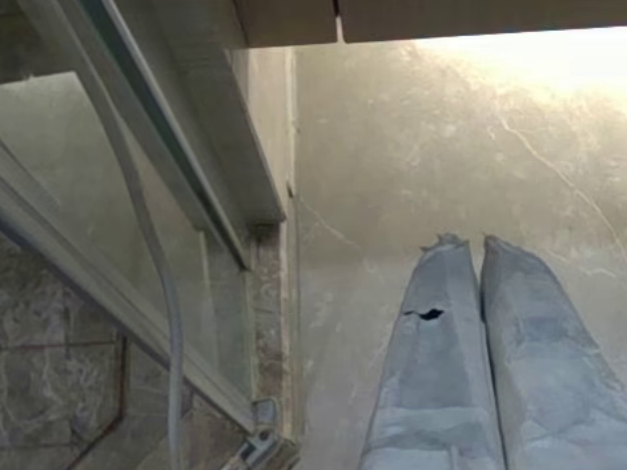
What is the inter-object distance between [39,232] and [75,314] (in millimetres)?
448

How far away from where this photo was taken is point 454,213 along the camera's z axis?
29.31 inches

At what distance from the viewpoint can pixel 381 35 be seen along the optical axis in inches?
22.44

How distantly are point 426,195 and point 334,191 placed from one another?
8.1cm

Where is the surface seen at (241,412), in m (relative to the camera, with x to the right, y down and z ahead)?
(-0.049, 0.125, 0.599)

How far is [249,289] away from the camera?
69.6 centimetres

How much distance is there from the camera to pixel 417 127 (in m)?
0.780

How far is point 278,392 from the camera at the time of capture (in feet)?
2.163

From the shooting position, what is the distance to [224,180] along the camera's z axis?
2.027ft

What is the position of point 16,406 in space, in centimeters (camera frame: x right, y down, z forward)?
(-23.3, 13.8, 69.5)

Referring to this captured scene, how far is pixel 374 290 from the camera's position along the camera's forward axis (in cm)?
72.5

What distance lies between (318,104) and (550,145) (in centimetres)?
21.3

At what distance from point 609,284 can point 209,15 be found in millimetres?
413

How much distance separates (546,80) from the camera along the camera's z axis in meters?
0.783

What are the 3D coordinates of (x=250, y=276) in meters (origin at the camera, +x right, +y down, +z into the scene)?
(-0.048, 0.035, 0.698)

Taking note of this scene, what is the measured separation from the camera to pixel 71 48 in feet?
1.191
